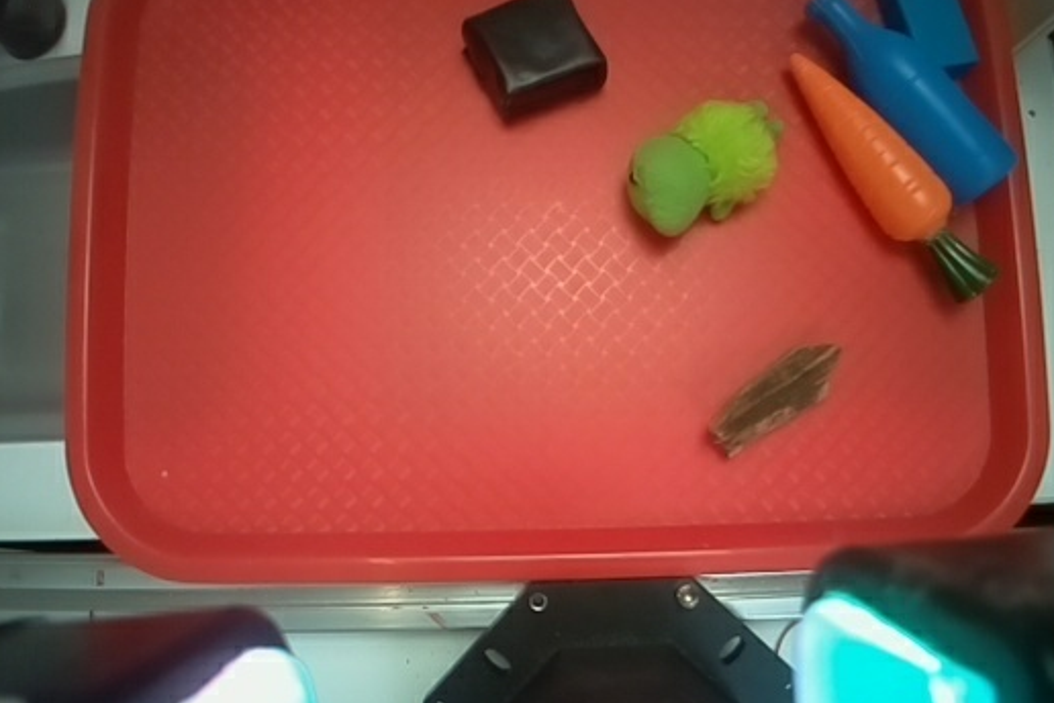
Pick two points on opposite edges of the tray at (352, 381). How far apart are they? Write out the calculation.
Physical span ≈ 41.8 cm
Edges: (72, 246), (1032, 246)
Apparent span = 1032 - 72 = 960 px
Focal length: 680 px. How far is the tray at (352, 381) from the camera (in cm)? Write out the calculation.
Depth = focal length × physical span / apparent span = 680 × 41.8 / 960 = 29.6 cm
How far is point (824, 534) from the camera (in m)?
0.284
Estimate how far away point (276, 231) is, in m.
0.295
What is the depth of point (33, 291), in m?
0.301
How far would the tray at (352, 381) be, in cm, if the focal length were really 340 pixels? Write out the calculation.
Depth = focal length × physical span / apparent span = 340 × 41.8 / 960 = 14.8 cm
